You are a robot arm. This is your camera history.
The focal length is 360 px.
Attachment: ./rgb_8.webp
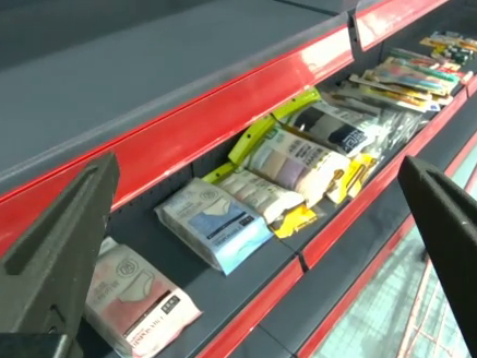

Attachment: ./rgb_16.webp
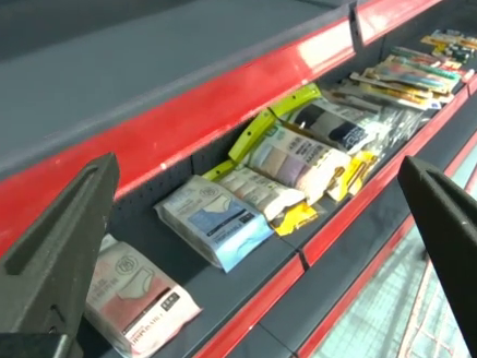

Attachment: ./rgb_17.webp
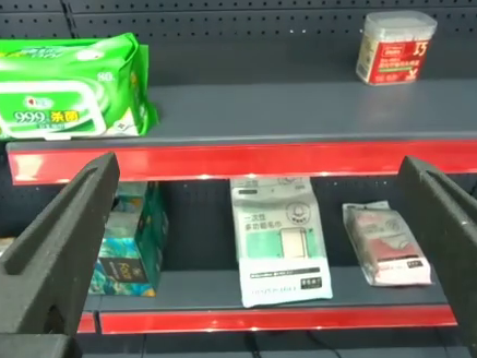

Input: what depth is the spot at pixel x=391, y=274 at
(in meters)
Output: Depth: 0.707 meters.
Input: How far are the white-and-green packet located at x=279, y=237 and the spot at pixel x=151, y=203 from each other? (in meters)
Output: That's roughly 0.265 meters.
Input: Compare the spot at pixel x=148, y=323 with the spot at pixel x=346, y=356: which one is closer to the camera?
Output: That's the spot at pixel x=148, y=323.
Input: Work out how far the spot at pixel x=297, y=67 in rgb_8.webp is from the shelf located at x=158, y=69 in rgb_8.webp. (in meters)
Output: 0.128 meters or so.
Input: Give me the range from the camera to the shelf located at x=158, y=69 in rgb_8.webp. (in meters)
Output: Its depth is about 0.287 meters.
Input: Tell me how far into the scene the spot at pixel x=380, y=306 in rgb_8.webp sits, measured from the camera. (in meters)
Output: Roughly 1.131 meters.
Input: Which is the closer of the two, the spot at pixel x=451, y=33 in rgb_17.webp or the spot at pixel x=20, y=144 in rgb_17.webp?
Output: the spot at pixel x=20, y=144 in rgb_17.webp
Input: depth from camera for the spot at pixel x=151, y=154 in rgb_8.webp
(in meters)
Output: The depth is 0.247 meters.
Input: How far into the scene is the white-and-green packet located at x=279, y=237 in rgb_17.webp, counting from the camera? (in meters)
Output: Estimated at 0.716 meters.
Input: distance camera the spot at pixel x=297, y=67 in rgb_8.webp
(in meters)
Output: The camera is 0.333 meters from the spot at pixel x=297, y=67 in rgb_8.webp.
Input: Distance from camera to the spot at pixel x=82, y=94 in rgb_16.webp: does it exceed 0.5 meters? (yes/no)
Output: no
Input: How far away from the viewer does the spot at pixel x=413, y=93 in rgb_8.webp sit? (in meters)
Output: The depth is 1.027 meters.
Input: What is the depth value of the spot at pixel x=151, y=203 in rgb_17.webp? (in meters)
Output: I'd say 0.702 meters.
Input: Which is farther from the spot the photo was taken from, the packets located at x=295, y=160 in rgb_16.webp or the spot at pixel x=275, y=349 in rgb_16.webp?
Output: The spot at pixel x=275, y=349 in rgb_16.webp lies farther out.
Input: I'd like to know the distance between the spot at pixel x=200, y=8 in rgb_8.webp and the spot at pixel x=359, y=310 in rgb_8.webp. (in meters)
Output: I'd say 1.024 meters.
